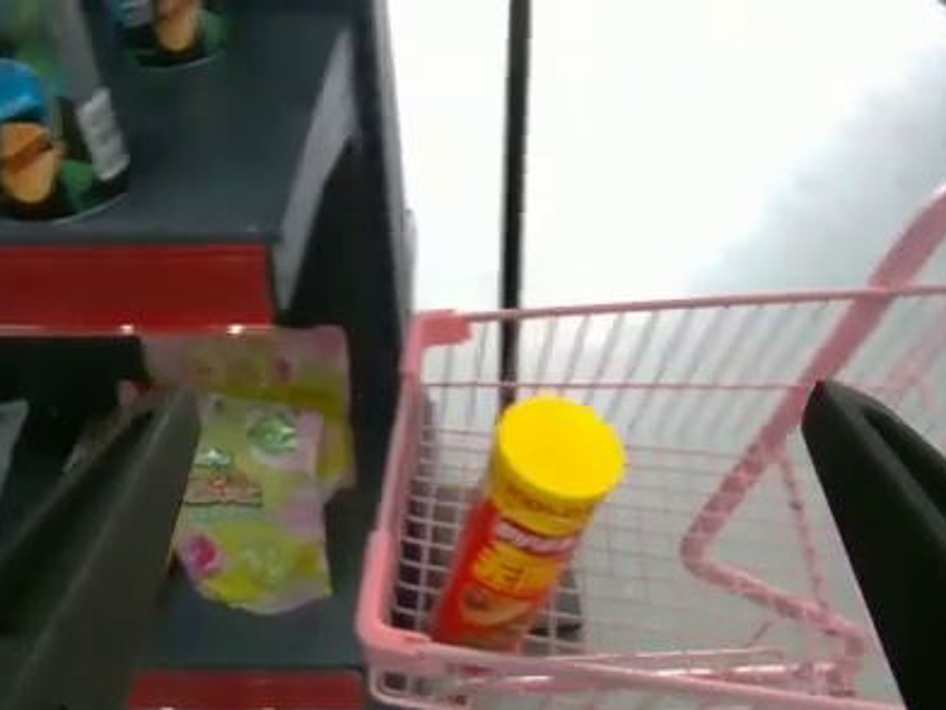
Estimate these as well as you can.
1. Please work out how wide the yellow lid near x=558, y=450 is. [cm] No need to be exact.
7 cm.
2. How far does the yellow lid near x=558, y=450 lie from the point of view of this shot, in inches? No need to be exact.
16 in.
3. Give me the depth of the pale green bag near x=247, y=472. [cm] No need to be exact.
61 cm.
